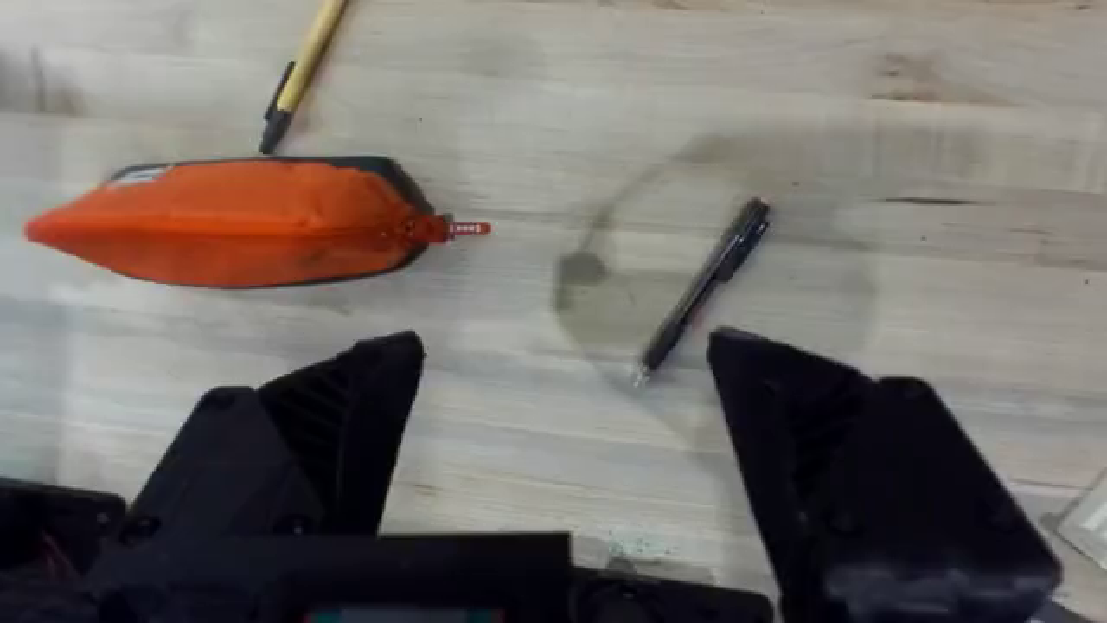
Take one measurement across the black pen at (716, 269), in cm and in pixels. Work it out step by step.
Real span ≈ 14.2 cm
Opposite edges: (633, 381), (766, 204)
Apparent span = √((766 - 633)² + (381 - 204)²) = 221 px
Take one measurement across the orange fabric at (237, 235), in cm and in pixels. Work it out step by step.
Real span ≈ 7.9 cm
Opposite edges: (237, 161), (237, 286)
Apparent span = 286 - 161 = 125 px
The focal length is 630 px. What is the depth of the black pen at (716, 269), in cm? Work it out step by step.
Depth = focal length · real span / apparent span = 630 · 14.2 / 221 = 40.5 cm
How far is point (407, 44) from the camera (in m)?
0.410
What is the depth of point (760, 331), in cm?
41.1
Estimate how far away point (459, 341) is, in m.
0.440
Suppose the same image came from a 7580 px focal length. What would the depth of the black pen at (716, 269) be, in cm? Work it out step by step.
Depth = focal length · real span / apparent span = 7580 · 14.2 / 221 = 487.0 cm
